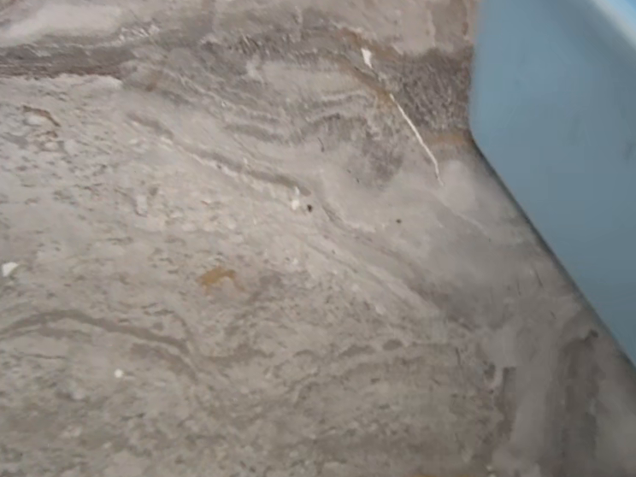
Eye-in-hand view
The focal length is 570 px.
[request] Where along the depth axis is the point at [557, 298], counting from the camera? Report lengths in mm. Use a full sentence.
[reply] The point at [557, 298] appears at a camera distance of 133 millimeters.
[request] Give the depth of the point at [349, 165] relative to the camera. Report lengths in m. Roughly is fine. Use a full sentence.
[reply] Seen from the camera, the point at [349, 165] lies at a depth of 0.16 meters.
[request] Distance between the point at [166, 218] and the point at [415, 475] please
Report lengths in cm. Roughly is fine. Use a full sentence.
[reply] The vector from the point at [166, 218] to the point at [415, 475] has a length of 9 centimeters.
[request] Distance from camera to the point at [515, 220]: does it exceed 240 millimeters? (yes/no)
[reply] no
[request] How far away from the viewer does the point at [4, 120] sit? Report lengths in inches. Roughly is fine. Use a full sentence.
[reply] Looking through the camera, the point at [4, 120] is about 7 inches away.
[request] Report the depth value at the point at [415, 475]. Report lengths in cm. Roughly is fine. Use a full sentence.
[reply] The depth of the point at [415, 475] is 12 centimeters.
